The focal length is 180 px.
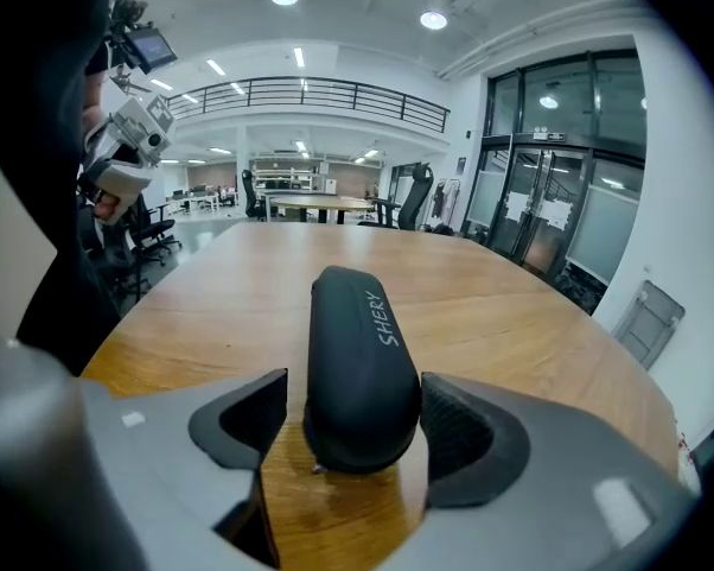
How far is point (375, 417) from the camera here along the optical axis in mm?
78

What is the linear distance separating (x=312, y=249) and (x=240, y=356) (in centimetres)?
28.1

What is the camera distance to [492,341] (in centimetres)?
19.3

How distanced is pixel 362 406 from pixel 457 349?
0.476ft

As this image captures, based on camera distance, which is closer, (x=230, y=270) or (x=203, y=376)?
(x=203, y=376)

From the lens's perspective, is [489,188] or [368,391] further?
[489,188]

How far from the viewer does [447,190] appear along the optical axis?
143.68 inches

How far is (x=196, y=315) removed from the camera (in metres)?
0.164

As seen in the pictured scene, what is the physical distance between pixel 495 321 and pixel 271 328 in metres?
0.305

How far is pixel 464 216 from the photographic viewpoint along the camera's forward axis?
3612 millimetres

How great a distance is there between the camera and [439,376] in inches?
3.57

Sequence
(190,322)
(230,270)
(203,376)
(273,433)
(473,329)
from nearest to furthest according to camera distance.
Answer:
(273,433)
(203,376)
(190,322)
(473,329)
(230,270)

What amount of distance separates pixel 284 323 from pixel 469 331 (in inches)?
8.81

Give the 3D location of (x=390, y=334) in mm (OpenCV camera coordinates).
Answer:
(22, 31, 112)

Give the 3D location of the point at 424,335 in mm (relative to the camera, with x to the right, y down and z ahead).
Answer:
(76, 56, 193)

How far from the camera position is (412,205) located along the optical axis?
4.818 ft

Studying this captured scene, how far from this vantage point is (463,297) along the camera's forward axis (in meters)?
0.283

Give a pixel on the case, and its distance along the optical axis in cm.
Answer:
(358,344), 10.3 cm
